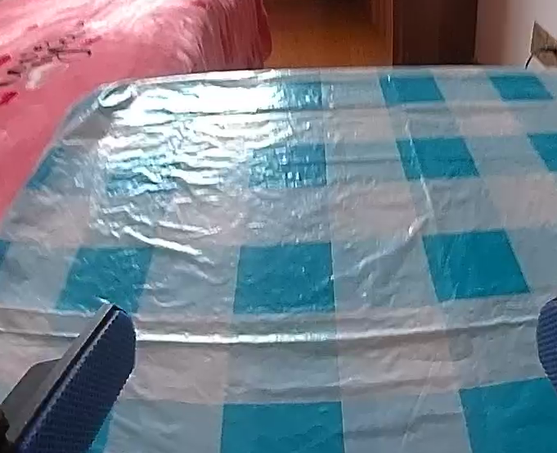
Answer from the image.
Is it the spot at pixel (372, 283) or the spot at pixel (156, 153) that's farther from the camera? the spot at pixel (156, 153)
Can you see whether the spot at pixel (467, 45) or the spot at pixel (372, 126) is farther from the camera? the spot at pixel (467, 45)
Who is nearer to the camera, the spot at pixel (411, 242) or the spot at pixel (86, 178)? the spot at pixel (411, 242)
